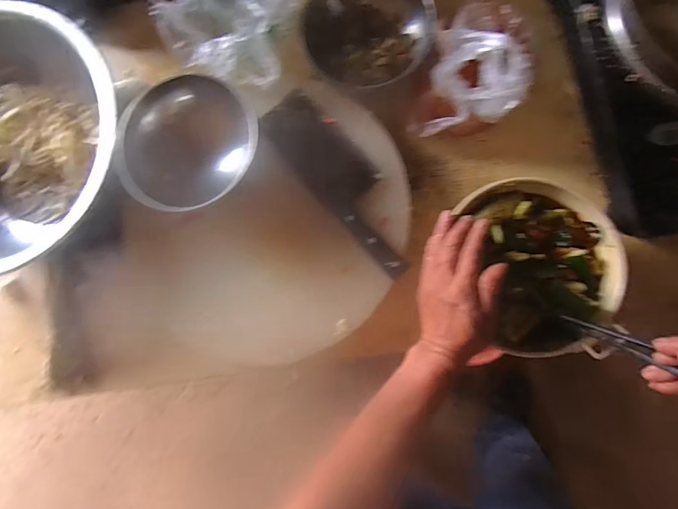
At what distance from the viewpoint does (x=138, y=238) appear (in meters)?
0.573

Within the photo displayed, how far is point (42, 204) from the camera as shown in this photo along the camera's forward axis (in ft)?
2.115

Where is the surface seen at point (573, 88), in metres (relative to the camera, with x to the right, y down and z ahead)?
(0.314, -0.223, 0.536)

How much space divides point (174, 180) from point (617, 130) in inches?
20.60

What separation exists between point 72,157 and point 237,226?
0.274 meters

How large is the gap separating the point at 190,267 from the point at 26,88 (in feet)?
1.188

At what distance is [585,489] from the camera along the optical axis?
1.369m

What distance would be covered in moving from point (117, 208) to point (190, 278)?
5.49 inches

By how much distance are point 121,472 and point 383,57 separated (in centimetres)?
157.2

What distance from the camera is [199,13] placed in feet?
1.866

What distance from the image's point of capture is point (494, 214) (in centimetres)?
48.5

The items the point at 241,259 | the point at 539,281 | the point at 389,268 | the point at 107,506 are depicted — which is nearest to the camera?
the point at 539,281

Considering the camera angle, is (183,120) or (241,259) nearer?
(183,120)

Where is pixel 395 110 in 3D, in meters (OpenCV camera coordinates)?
(0.080, -0.203, 0.569)

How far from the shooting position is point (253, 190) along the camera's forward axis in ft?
1.845

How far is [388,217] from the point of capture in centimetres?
52.4

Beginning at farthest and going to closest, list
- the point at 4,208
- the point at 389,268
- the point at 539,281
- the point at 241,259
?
the point at 4,208
the point at 241,259
the point at 389,268
the point at 539,281

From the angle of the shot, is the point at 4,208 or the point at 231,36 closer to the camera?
the point at 231,36

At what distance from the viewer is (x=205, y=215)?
565 millimetres

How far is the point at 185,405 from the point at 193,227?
1106 millimetres

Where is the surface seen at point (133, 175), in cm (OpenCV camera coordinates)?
(-25.3, -9.8, 50.9)

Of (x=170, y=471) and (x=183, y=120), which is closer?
(x=183, y=120)

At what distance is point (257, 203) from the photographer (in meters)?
0.564
